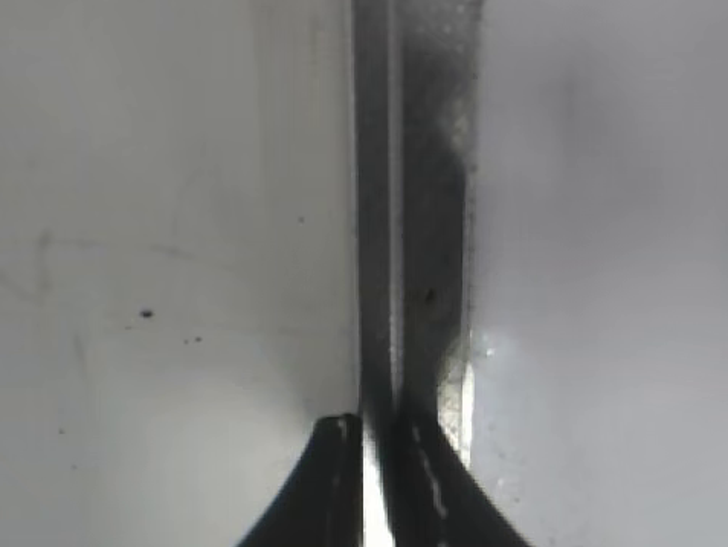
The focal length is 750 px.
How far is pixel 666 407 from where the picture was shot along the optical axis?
0.349 ft

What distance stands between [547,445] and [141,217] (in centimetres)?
6.4

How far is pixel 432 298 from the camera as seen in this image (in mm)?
98

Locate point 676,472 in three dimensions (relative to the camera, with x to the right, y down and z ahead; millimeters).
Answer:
(46, 29, 111)

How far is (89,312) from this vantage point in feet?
0.333

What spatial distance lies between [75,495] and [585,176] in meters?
0.086

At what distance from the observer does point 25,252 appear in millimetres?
98

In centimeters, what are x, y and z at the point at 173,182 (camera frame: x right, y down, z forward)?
(-2.3, -1.1, 9.1)

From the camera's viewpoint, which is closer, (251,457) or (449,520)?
(449,520)

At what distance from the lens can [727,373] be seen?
0.342ft

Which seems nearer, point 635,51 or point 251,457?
point 635,51

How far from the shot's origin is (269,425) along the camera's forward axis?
109mm

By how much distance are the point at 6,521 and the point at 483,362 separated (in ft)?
0.248

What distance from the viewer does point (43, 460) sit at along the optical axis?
110 millimetres

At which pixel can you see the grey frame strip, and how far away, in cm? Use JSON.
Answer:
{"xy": [421, 162], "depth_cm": 9.0}

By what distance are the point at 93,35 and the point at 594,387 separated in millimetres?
78

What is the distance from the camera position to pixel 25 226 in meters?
0.097
